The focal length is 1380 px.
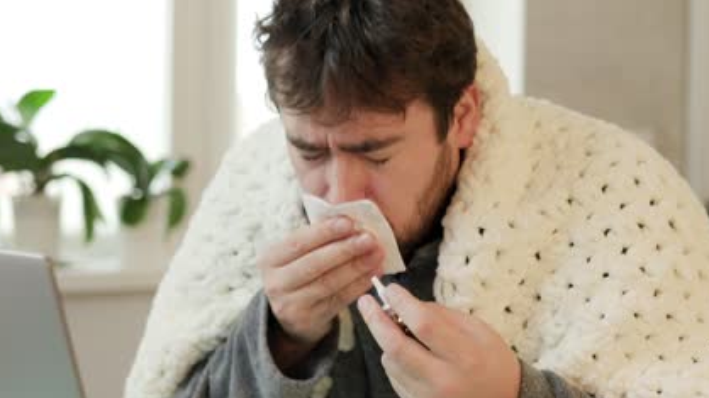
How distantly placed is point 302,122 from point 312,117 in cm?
2

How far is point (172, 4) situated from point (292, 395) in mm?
2133

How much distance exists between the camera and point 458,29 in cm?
153

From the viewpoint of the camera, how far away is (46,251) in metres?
3.02

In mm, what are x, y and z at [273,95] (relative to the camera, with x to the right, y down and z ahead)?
(-87, -112, 1500)

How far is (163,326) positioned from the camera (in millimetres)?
1713

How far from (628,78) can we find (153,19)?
1.31 meters

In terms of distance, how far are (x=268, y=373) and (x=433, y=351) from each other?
0.98 ft

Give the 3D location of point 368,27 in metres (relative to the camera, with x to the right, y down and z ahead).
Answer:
(0.02, -0.18, 1.46)

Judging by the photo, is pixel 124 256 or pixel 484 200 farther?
pixel 124 256

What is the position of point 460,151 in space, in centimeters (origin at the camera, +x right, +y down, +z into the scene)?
(13, -6, 163)

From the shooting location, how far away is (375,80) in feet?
4.74

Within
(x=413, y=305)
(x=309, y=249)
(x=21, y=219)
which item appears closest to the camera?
(x=413, y=305)

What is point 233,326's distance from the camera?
161 centimetres

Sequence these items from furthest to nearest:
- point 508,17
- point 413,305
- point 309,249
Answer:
point 508,17, point 309,249, point 413,305

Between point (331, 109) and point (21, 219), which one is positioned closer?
point (331, 109)

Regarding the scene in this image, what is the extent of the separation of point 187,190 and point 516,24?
3.16 ft

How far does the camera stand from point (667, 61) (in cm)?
389

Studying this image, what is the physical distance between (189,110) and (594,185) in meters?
2.03

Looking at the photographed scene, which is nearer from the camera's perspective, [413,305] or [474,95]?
[413,305]

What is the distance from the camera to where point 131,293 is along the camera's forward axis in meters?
3.21

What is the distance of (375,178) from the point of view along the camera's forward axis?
1508mm

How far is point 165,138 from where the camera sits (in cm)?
345
